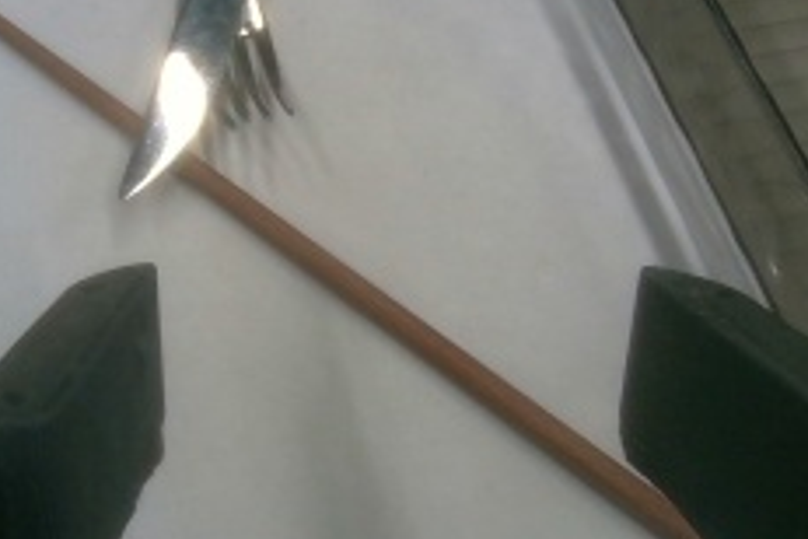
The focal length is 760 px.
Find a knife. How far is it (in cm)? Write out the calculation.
Pixel: (208, 19)
Opposite edges: (179, 10), (235, 29)
Size in pixels = √((235 - 179)² + (29 - 10)²) = 59 px
Real size ≈ 1.5 cm
Distance = focal length · real size / size in pixels = 760 · 1.5 / 59 = 19.3 cm
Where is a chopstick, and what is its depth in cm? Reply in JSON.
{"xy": [491, 393], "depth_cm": 17.6}
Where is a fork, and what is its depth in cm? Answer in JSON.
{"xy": [246, 89], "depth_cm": 20.0}
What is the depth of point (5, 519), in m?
0.067
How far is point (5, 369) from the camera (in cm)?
7.5
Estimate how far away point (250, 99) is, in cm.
19.9
